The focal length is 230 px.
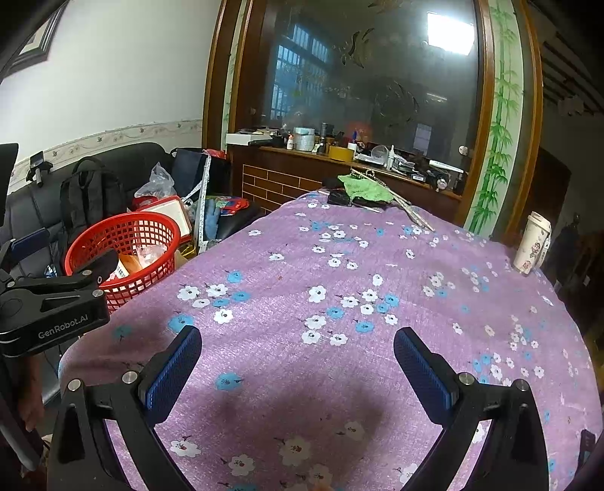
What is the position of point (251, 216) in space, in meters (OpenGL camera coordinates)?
(-0.221, 0.214, -1.084)

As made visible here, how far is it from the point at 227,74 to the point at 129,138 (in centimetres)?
73.8

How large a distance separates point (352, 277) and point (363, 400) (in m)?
0.191

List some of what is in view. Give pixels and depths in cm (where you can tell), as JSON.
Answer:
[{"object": "green cloth", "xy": [365, 189], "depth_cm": 61.8}, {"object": "purple flowered tablecloth", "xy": [377, 287], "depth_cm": 32.6}, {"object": "white patterned cup", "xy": [532, 243]}]

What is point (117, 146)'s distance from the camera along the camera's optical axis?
0.925 metres

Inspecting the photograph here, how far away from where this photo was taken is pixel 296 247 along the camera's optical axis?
391mm

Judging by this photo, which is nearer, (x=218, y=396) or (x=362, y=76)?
(x=218, y=396)

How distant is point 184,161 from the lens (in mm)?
1003

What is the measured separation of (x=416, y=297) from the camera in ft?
1.038

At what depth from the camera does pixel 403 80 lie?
0.722 meters

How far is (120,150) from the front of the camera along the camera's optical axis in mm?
862

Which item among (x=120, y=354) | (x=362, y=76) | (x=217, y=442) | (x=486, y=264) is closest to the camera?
(x=217, y=442)

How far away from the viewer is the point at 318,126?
1031 mm

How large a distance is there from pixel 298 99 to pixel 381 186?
0.799m

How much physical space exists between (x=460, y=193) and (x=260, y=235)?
83.1 cm

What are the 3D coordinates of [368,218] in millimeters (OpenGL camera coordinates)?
(172, 103, -538)

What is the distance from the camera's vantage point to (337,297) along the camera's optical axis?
0.296m

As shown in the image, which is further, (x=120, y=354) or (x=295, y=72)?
(x=295, y=72)
